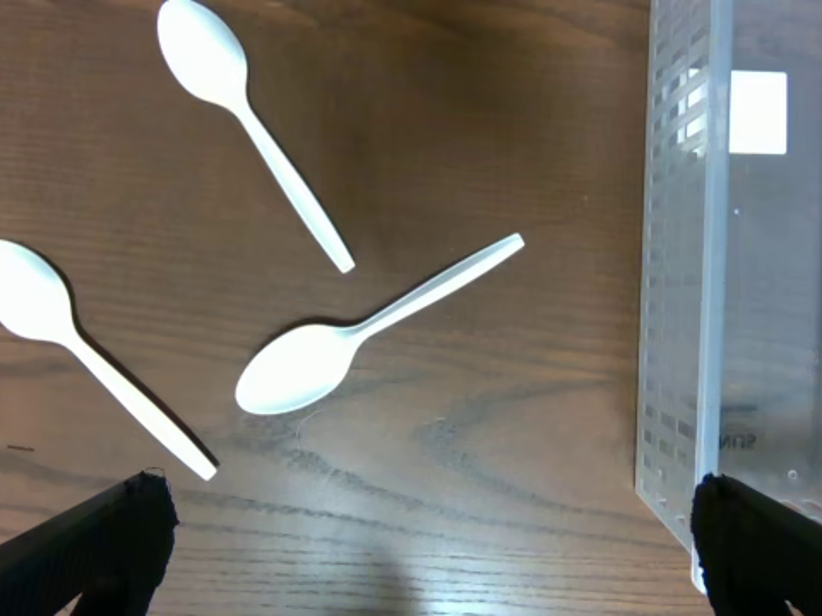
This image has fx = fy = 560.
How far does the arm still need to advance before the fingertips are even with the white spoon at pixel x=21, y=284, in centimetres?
Close to 18.9 cm.
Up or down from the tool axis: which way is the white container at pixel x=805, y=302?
Shift down.
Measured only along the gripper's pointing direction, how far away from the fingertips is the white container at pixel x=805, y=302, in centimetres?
20.8 cm more.
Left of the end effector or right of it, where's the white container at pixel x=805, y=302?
Looks like right.
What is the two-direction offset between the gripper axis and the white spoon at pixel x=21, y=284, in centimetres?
Shift 21.0 cm left and 4.2 cm down.
